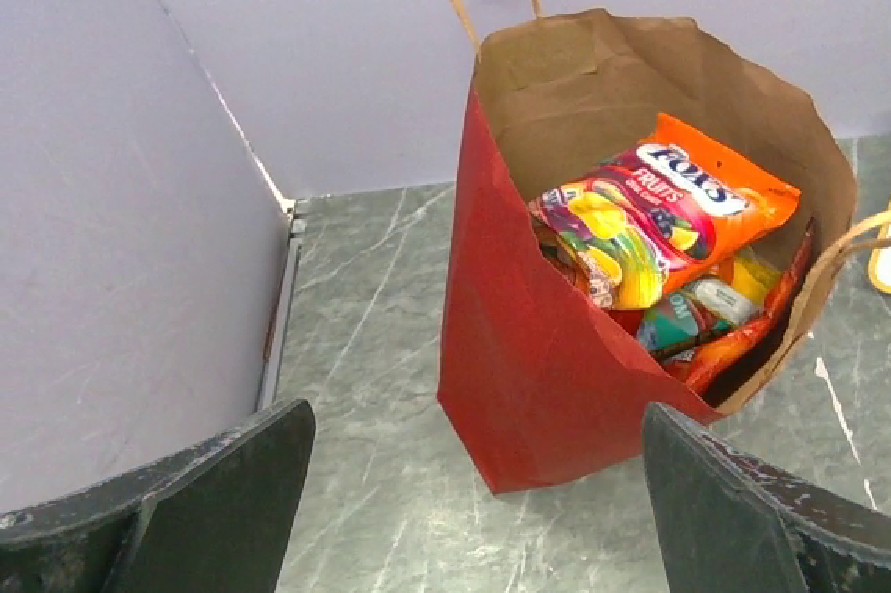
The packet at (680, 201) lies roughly 11.4 inches from the fingertips.
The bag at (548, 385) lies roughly 8.3 inches from the fingertips.
